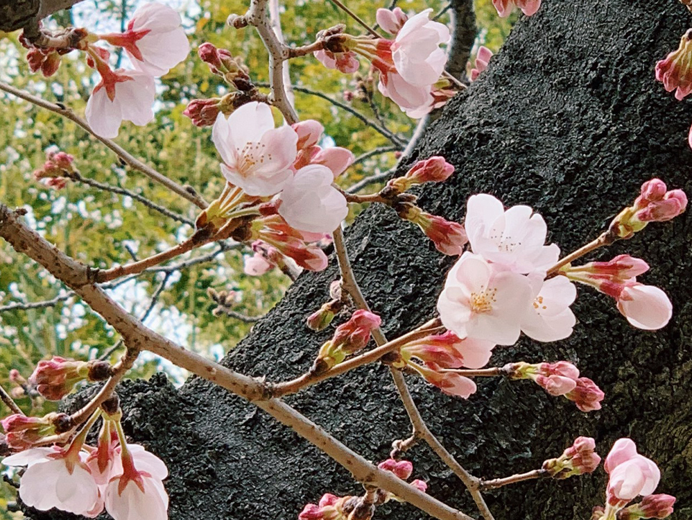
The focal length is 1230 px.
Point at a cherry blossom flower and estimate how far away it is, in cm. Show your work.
Pixel: (414, 63)
Endpoints: (401, 109), (430, 9)
Size in pixels = √((430 - 401)² + (109 - 9)²) = 104 px
Actual size ≈ 3.5 cm
Distance = focal length · actual size / size in pixels = 1230 · 3.5 / 104 = 41.4 cm
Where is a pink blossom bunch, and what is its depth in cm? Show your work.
Pixel: (96, 480)
Endpoints: (2, 461), (166, 493)
Size in pixels = √((166 - 2)² + (493 - 461)²) = 167 px
Actual size ≈ 5.0 cm
Distance = focal length · actual size / size in pixels = 1230 · 5.0 / 167 = 36.8 cm
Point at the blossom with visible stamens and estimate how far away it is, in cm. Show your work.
Pixel: (152, 39)
Endpoints: (102, 34), (189, 44)
Size in pixels = √((189 - 102)² + (44 - 34)²) = 88 px
Actual size ≈ 2.9 cm
Distance = focal length · actual size / size in pixels = 1230 · 2.9 / 88 = 40.5 cm
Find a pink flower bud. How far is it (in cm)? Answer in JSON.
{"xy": [681, 66], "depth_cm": 43.1}
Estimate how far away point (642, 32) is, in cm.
49.4
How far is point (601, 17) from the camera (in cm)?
50.6
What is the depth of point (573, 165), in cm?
47.5
